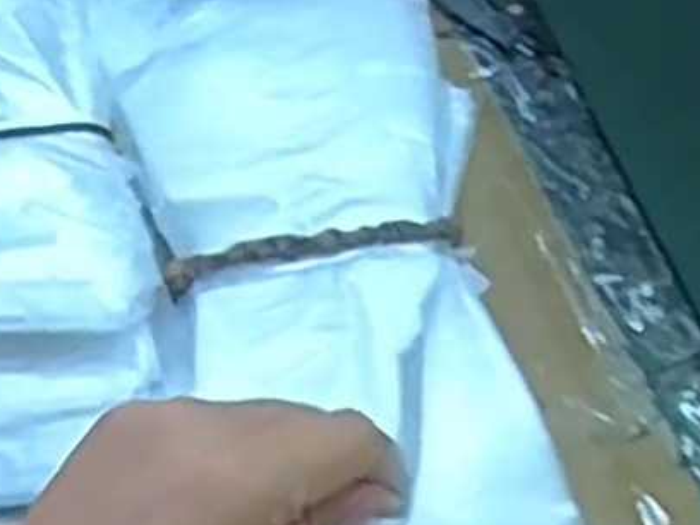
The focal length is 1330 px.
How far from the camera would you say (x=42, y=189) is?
53.7 cm

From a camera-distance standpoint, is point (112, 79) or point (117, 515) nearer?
point (117, 515)

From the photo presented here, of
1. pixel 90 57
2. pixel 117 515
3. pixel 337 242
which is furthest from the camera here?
pixel 90 57

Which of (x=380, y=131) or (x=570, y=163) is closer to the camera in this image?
(x=380, y=131)

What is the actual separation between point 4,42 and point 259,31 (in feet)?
0.355

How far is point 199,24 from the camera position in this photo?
0.565 metres

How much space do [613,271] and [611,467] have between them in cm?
9.2

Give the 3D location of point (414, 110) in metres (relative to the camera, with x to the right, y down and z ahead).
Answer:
(0.027, -0.063, 0.553)

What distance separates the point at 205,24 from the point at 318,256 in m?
0.121

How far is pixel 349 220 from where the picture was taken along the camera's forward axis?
0.519 m

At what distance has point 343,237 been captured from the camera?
51.4 cm

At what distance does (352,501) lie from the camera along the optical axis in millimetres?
377

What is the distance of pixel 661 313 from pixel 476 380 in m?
0.114

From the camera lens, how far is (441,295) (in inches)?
19.86

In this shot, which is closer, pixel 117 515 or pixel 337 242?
pixel 117 515

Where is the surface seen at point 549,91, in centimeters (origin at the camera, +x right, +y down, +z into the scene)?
(9.4, -8.0, 62.0)

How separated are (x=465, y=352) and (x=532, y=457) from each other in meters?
0.046

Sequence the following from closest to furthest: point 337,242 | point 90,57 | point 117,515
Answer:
point 117,515, point 337,242, point 90,57

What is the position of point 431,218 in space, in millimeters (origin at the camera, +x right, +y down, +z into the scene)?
(32, -17, 526)

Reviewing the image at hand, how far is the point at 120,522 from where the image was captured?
13.29 inches

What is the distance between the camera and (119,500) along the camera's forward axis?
339 mm

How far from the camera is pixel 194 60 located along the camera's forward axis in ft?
1.802

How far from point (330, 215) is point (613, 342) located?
135 millimetres
